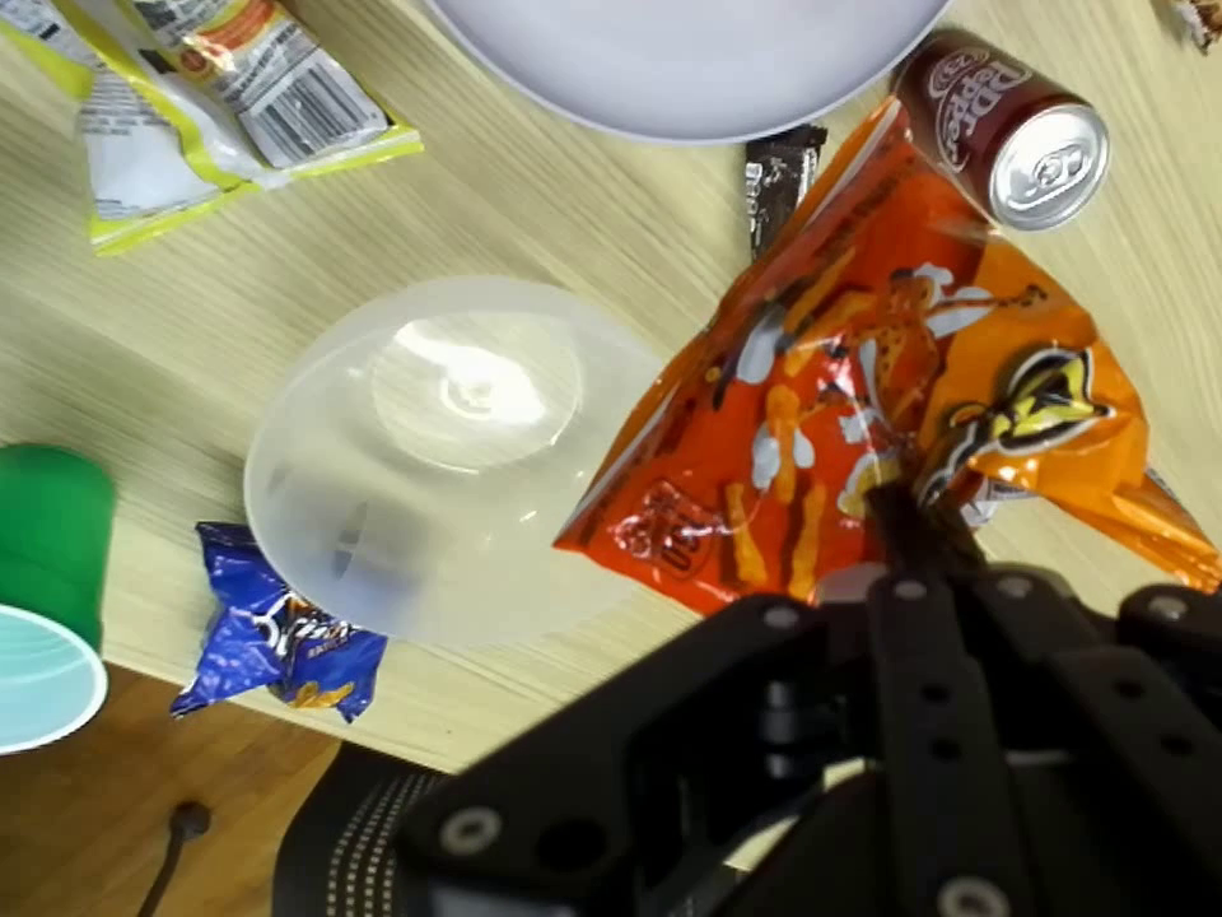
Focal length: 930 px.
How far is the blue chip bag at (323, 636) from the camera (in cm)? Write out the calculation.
Physical size ≈ 9.1 cm
Endpoints: (214, 621), (385, 645)
Size in the image = √((385 − 214)² + (645 − 621)²) = 173 px
Depth = focal length × physical size ÷ size in the image = 930 × 9.1 ÷ 173 = 48.9 cm
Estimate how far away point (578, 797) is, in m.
0.089
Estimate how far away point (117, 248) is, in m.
0.358
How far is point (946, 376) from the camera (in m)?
0.159
